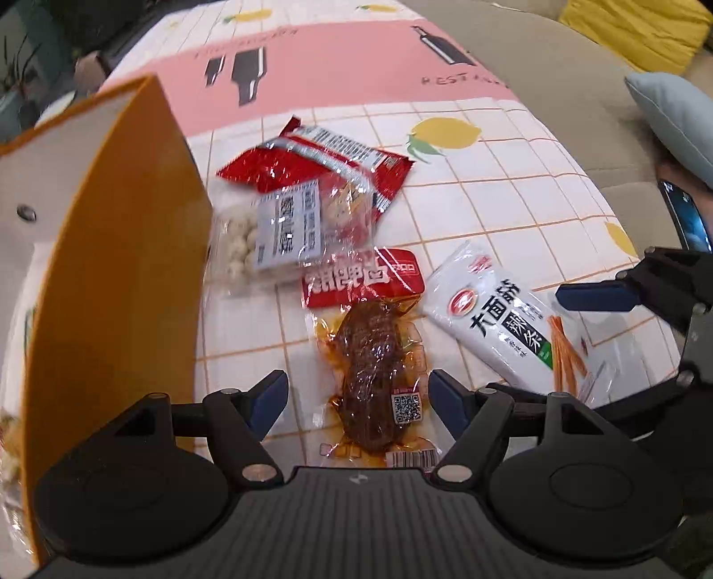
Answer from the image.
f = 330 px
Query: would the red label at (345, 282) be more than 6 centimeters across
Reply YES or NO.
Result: NO
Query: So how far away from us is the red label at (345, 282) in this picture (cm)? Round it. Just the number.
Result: 18
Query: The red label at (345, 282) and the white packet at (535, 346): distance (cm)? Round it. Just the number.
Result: 11
